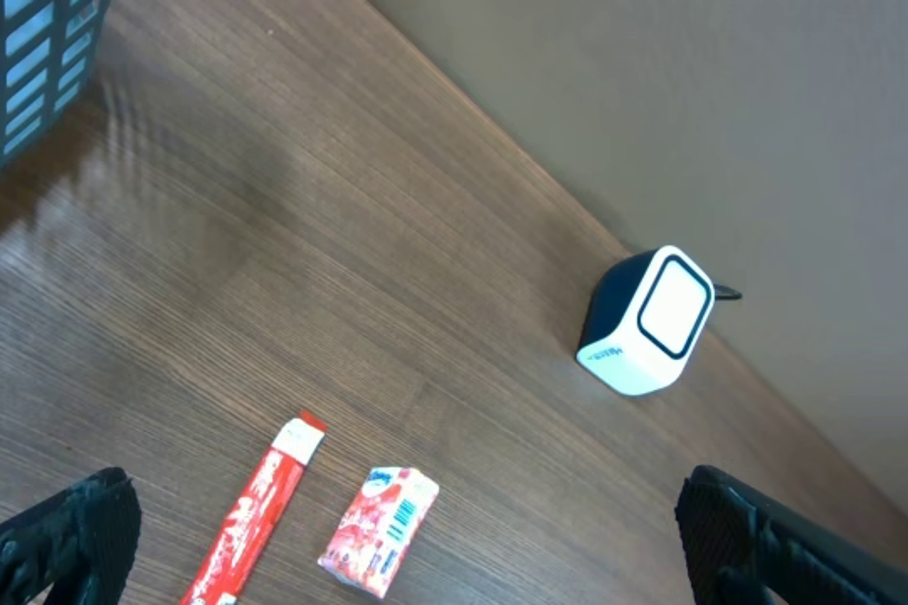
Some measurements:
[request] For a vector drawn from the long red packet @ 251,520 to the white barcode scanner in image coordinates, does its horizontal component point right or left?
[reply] Right.
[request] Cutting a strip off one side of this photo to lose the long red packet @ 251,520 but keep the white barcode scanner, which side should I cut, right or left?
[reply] Left.
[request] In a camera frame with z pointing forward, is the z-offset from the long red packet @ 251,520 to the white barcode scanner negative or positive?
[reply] Positive.
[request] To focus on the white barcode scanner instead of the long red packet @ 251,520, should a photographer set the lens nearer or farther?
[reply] Farther.
